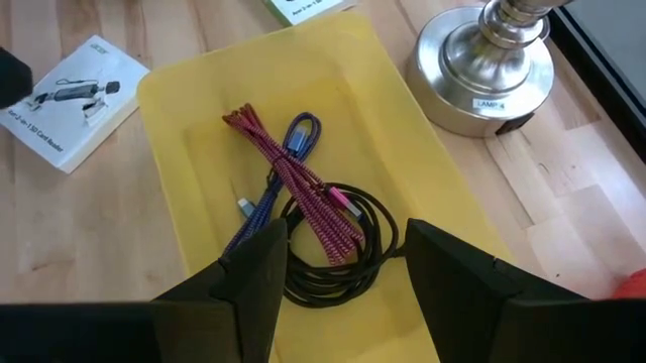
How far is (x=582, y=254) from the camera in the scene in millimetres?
264

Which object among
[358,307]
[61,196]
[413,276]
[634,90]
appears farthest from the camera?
[634,90]

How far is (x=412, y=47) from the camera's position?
334 millimetres

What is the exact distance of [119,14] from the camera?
342mm

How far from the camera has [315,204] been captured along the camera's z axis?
0.802ft

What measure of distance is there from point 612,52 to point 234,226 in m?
0.40

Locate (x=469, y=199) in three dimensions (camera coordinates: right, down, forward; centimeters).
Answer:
(9.8, 1.2, 21.6)

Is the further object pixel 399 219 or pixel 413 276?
pixel 399 219

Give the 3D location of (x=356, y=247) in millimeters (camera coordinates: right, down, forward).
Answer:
(26, 48, 239)

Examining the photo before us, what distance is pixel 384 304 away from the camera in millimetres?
247

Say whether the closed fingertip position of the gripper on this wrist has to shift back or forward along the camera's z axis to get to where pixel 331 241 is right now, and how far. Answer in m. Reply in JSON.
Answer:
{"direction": "forward", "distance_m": 0.126}

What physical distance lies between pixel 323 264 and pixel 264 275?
0.616 ft

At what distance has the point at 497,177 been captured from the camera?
0.940 feet

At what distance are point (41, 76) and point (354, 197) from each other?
322 millimetres

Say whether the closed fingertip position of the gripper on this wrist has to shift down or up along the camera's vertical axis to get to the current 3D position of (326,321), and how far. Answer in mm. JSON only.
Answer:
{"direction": "down", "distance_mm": 85}

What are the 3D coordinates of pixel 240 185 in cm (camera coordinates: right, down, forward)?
(-6.8, 0.3, 27.7)

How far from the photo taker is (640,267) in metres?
0.26

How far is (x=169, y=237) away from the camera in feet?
0.86

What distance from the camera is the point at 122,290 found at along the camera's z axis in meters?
0.25

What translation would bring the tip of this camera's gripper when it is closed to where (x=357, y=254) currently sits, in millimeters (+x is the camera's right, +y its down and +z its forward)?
(16, 35, 129)

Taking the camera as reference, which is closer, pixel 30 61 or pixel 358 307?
pixel 358 307

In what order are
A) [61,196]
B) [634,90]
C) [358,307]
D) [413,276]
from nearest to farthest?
1. [413,276]
2. [358,307]
3. [61,196]
4. [634,90]

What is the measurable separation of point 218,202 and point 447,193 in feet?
0.59

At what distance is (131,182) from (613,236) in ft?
1.34

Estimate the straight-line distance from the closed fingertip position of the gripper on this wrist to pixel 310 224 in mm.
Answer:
136

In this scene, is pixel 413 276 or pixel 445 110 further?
pixel 445 110

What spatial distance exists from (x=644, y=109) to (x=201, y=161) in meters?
0.40
